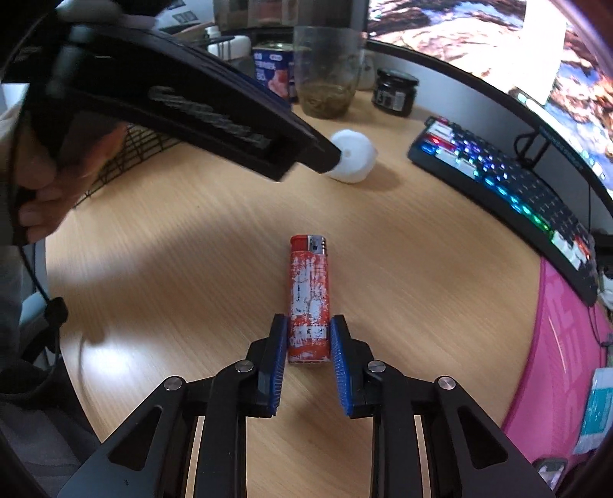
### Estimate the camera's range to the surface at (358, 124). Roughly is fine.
Its depth is about 10 in.

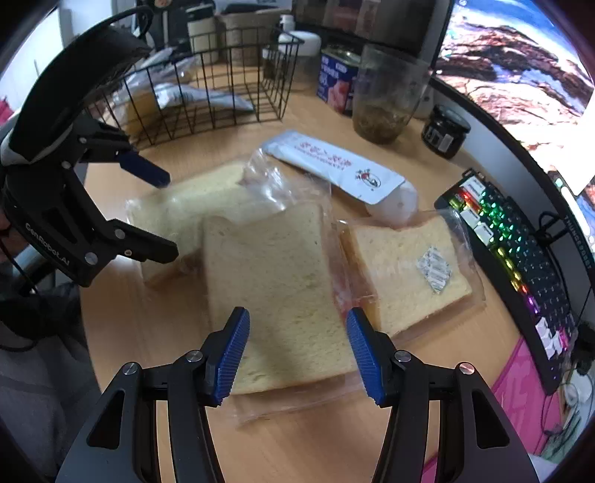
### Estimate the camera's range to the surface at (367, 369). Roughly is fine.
Its depth is about 3 in.

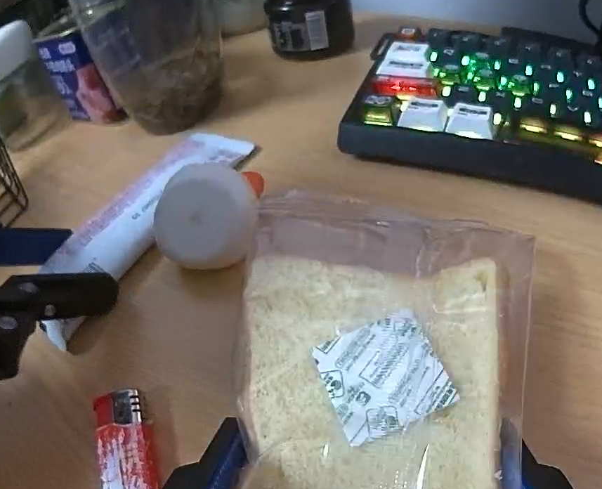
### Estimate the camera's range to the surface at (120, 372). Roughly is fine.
Its depth is about 6 in.

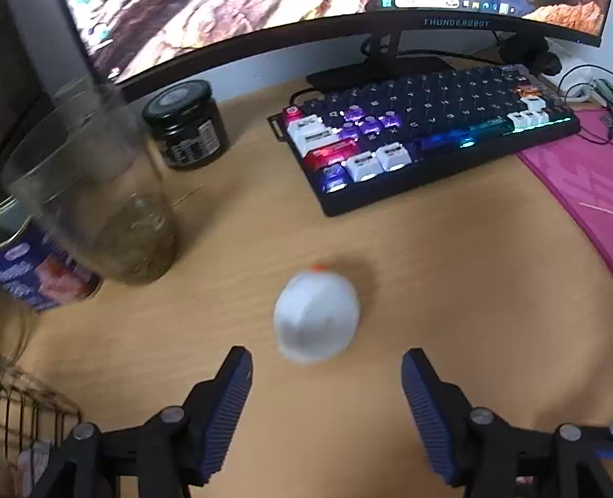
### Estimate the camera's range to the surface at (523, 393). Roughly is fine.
Its depth is about 5 in.

